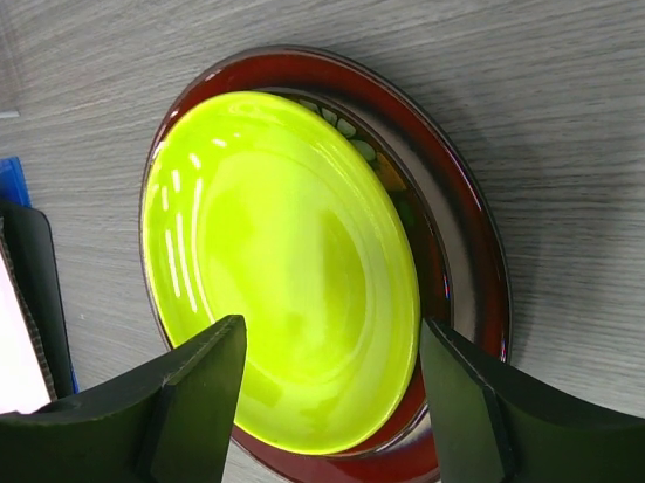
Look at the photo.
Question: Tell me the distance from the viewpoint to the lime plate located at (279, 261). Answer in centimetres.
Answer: 18.6

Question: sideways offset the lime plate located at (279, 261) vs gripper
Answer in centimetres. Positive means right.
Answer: -2.2

